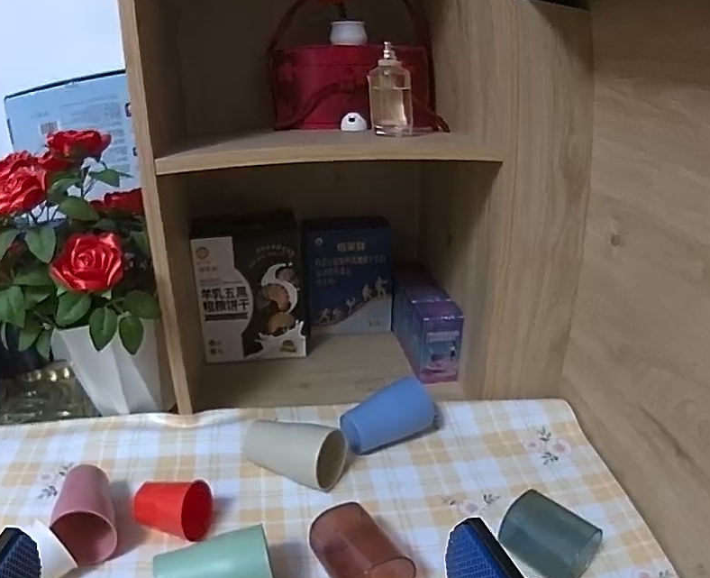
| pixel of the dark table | Not in the image |
| pixel x=317, y=326–pixel x=60, y=376 distance | 18.4 inches |
| cups pixel | x=216, y=567 |
